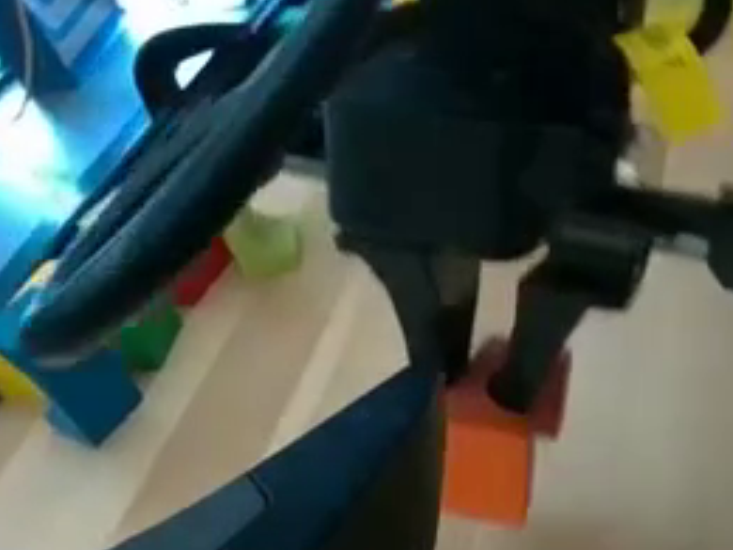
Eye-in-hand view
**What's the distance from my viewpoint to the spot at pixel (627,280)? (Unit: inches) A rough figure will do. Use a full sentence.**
The depth of the spot at pixel (627,280) is 9 inches.

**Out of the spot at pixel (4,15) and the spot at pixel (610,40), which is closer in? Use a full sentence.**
Weighing the spot at pixel (4,15) against the spot at pixel (610,40) for camera distance, the nearer is the spot at pixel (610,40).

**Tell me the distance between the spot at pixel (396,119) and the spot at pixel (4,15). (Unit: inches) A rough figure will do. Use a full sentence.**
The spot at pixel (396,119) and the spot at pixel (4,15) are 117 inches apart.

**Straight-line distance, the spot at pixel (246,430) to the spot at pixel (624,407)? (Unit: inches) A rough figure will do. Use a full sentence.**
The real-world distance between the spot at pixel (246,430) and the spot at pixel (624,407) is approximately 6 inches.

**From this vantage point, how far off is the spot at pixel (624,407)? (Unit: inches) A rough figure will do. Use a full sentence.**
Looking through the camera, the spot at pixel (624,407) is about 13 inches away.

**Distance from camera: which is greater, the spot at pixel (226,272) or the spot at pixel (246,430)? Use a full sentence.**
Between the spot at pixel (226,272) and the spot at pixel (246,430), the more distant from the lens is the spot at pixel (226,272).

